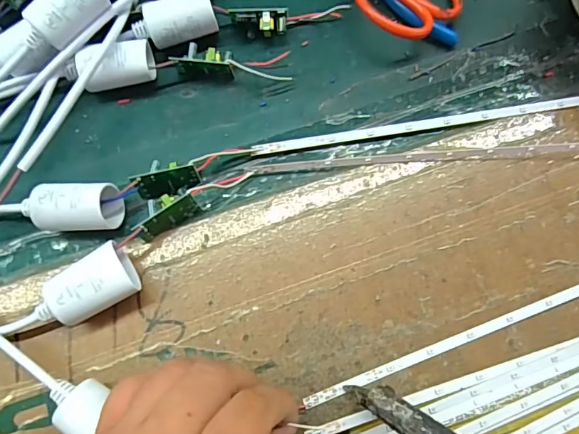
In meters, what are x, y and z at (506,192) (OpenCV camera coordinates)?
(0.135, -0.015, 0.290)

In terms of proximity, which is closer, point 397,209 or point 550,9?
point 397,209

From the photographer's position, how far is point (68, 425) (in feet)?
0.77

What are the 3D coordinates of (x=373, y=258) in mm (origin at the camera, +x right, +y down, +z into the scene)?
(51, 26, 280)

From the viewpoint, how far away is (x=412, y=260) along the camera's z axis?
279 mm

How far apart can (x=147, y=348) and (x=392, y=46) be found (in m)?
0.25

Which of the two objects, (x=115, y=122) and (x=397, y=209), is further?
(x=115, y=122)

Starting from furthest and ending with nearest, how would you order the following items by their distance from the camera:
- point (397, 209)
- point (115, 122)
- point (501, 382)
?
point (115, 122), point (397, 209), point (501, 382)

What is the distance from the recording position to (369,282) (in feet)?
0.90

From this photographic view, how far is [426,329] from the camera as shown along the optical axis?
26.7 centimetres

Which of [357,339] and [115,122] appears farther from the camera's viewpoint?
[115,122]

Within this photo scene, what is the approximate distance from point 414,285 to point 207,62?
0.626 ft

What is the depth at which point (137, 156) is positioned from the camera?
30.8 centimetres

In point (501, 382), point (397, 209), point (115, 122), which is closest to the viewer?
point (501, 382)

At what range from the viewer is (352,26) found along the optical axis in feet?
1.09

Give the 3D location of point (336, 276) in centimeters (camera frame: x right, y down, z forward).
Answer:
(2.8, 3.6, 27.8)

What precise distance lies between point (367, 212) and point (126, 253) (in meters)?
0.15

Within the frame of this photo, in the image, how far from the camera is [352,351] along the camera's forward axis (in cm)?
26.5

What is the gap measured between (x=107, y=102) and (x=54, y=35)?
0.05 meters

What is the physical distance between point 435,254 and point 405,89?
0.11 m

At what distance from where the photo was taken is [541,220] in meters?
0.28

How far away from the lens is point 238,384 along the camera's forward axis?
0.21m

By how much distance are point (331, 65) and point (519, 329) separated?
0.676ft
